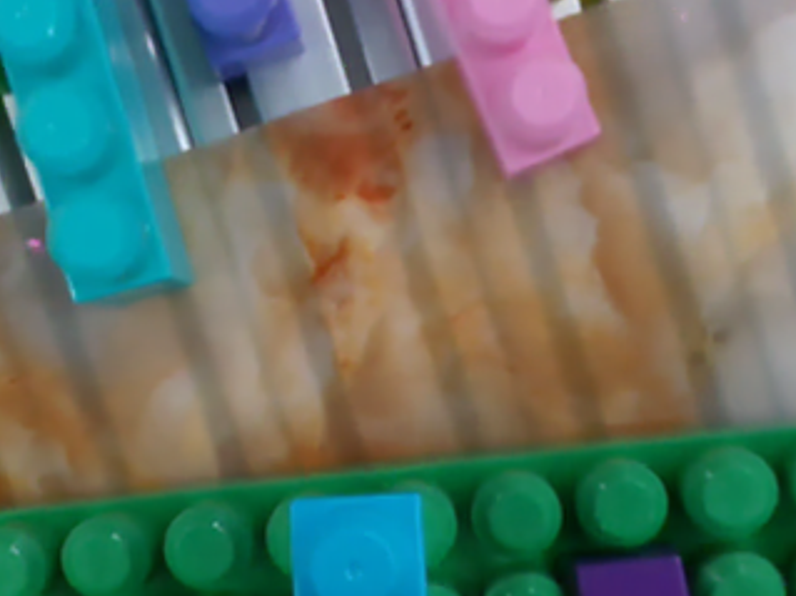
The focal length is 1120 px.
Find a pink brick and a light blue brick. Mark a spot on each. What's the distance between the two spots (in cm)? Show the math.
Pink brick: pixel (522, 73), depth ≈ 33.4 cm
Light blue brick: pixel (118, 250), depth ≈ 32.3 cm
Offset in the image plane ≈ 12.9 cm
Depth offset = 33.4 − 32.3 = 1.1 cm
Straight-line distance = √(offset in the image plane² + depth offset²) = √(12.9² + 1.1²) = 12.9 cm
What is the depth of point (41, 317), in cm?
38.4
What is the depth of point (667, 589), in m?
0.334
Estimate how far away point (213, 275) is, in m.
0.381
